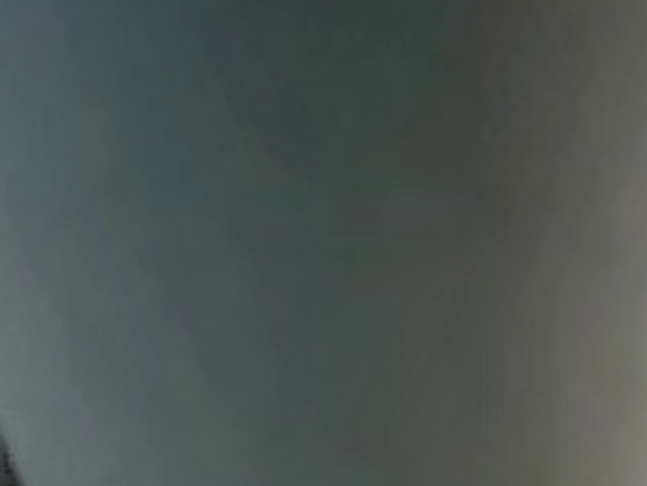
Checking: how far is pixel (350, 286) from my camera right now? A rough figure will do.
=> Roughly 2 inches.
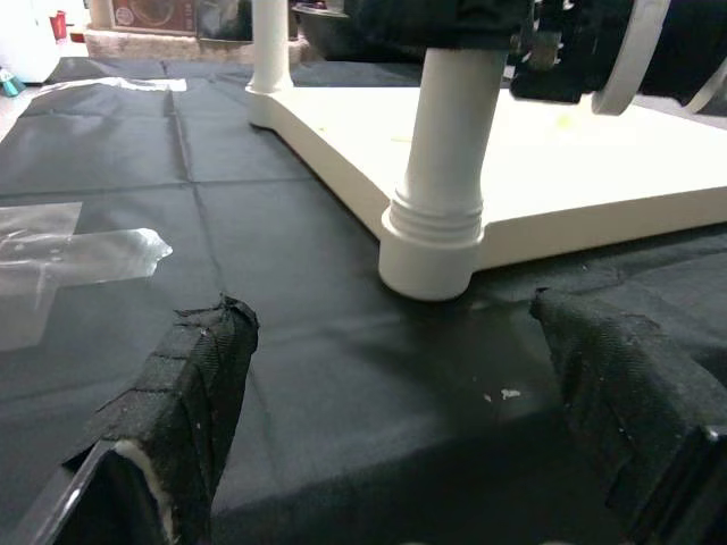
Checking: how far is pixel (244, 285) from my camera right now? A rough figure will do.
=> Roughly 10 inches.
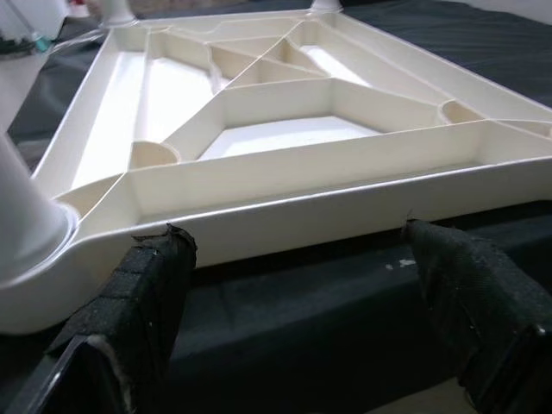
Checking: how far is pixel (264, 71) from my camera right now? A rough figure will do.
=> Roughly 14 inches.
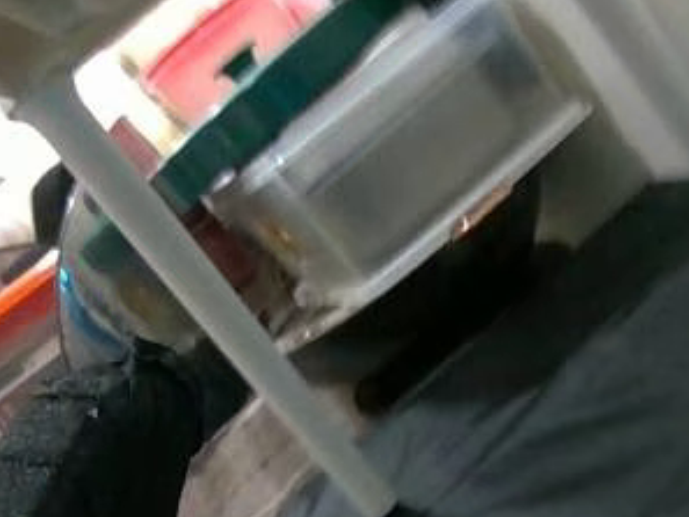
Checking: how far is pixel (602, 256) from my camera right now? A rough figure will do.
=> Roughly 35 inches.
